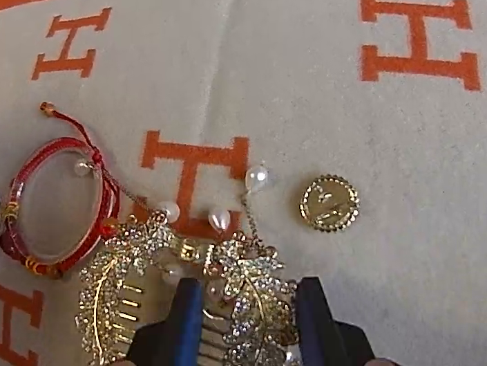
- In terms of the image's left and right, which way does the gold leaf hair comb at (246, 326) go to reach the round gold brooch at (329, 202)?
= right
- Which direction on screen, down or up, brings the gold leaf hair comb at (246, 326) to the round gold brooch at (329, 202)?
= up
